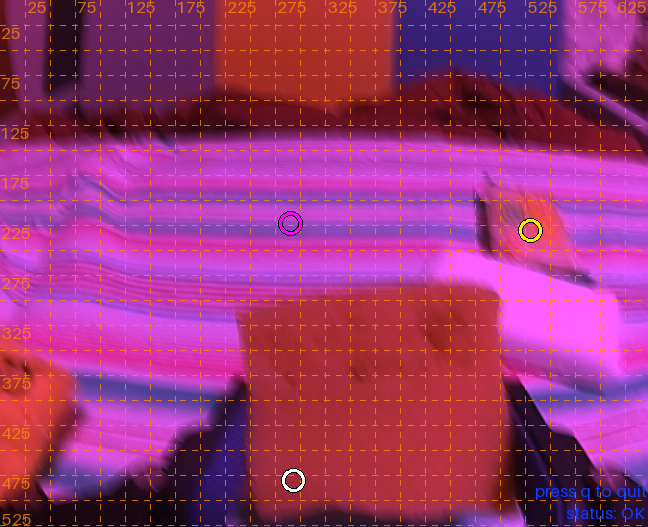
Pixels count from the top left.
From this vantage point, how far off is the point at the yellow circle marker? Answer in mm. Approx. 245 mm
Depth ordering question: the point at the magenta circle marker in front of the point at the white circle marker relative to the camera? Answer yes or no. No
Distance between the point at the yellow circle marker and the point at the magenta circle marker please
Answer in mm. Approx. 149 mm
